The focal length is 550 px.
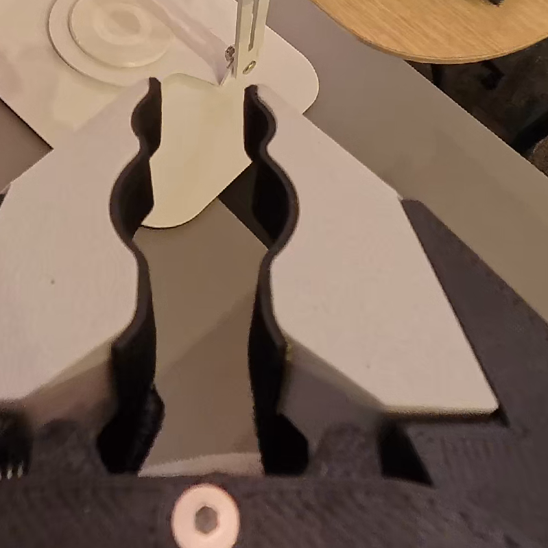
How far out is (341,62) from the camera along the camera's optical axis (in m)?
0.364

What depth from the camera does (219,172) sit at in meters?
0.299

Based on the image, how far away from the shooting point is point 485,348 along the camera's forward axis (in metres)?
0.078

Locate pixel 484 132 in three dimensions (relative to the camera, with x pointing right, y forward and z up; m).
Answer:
(0.141, 0.385, 0.100)

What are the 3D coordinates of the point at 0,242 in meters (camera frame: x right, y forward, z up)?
(-0.042, 0.081, 0.005)

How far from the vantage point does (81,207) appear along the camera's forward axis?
0.288 feet

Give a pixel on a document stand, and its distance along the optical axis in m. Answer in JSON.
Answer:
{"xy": [115, 19], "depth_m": 0.298}

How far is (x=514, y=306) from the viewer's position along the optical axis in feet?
0.274

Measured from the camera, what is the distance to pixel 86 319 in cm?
7.4

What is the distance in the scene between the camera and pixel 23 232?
83mm

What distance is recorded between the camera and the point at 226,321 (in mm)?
280
